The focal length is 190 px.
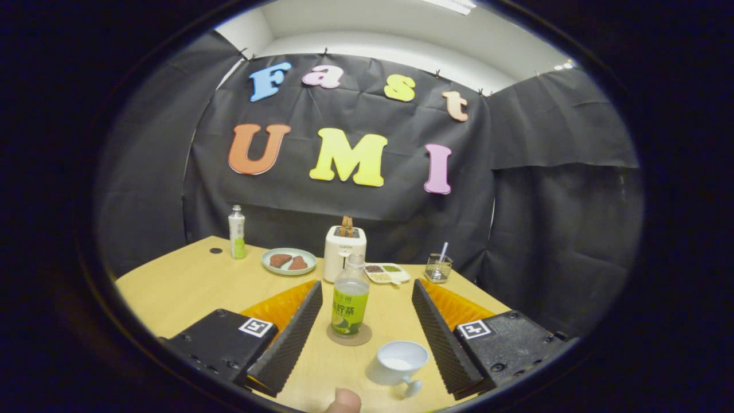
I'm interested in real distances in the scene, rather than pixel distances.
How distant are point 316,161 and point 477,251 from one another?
1.087 meters

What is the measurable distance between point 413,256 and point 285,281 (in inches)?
25.33

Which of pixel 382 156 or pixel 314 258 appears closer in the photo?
pixel 314 258

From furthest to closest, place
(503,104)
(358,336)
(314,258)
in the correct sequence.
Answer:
(503,104) → (314,258) → (358,336)

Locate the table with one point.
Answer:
[189, 281]

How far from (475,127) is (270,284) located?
1421 mm

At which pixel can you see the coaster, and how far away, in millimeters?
(350,335), 284 millimeters

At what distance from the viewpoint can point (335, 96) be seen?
81.3 centimetres

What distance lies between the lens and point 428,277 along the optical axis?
0.624 metres

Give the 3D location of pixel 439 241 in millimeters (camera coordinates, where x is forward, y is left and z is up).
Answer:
(936, -361, -194)

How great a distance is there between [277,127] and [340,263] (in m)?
0.794

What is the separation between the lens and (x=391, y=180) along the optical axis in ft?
2.869

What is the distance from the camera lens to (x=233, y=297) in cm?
30.2

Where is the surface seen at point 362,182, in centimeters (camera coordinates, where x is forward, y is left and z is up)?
(84.9, 4.7, 14.7)

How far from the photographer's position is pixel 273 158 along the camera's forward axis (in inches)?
29.49

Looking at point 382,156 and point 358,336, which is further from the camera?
point 382,156

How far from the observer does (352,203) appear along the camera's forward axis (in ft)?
2.747

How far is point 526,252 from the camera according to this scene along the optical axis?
0.699 metres

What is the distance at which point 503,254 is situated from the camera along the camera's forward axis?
851 millimetres
